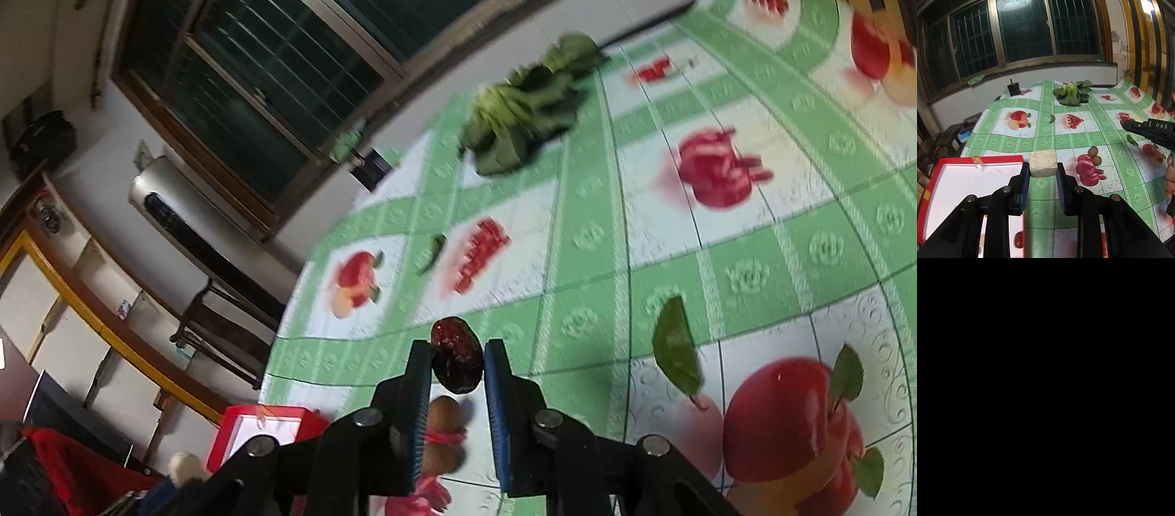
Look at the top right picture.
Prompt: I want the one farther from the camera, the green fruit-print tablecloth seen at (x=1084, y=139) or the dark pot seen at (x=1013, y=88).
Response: It's the dark pot.

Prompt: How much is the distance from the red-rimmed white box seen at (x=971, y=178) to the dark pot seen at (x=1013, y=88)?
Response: 18 inches or so.

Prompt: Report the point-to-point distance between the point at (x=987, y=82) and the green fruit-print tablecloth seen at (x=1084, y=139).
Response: They're about 52 inches apart.

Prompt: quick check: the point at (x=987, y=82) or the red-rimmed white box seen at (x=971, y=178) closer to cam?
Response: Pretty sure it's the red-rimmed white box seen at (x=971, y=178).

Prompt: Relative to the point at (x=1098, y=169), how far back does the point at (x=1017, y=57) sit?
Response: That's about 41 inches.

